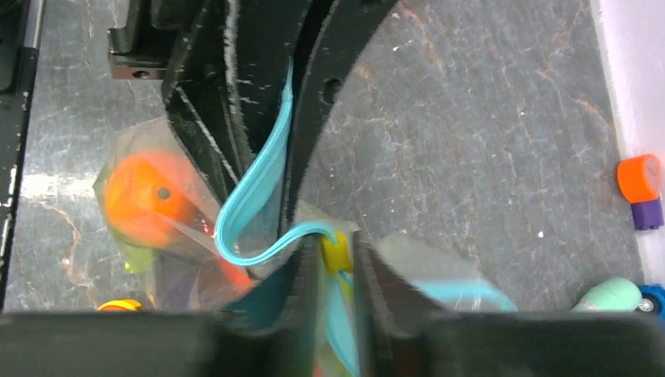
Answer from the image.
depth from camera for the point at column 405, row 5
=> 52.1 centimeters.
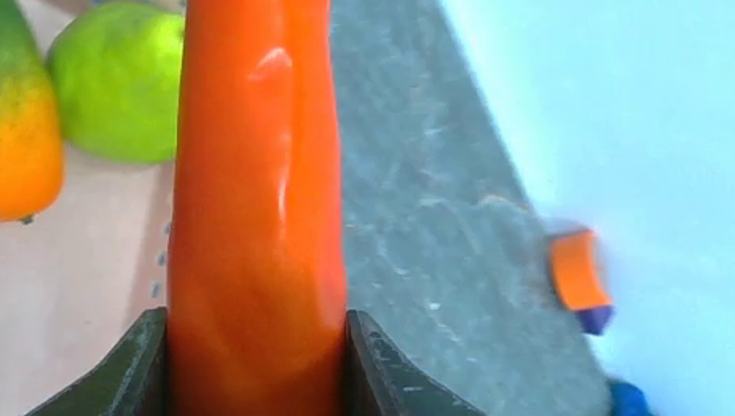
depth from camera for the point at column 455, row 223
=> 51.4 centimeters.
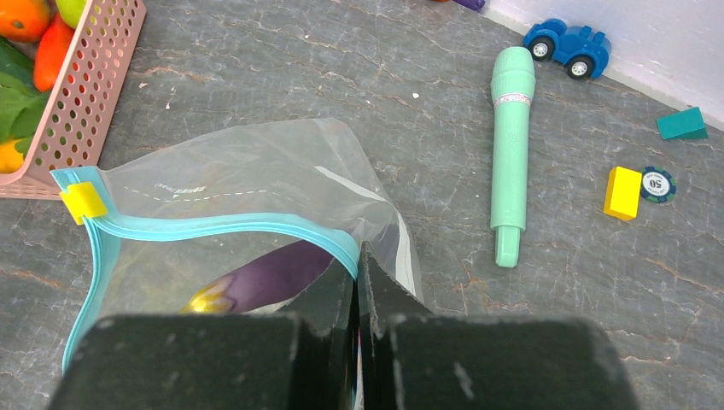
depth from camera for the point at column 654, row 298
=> 34.4 centimeters.
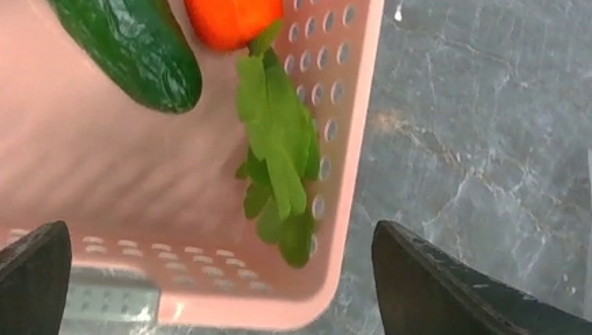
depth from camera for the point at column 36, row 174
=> 24.5 centimeters.
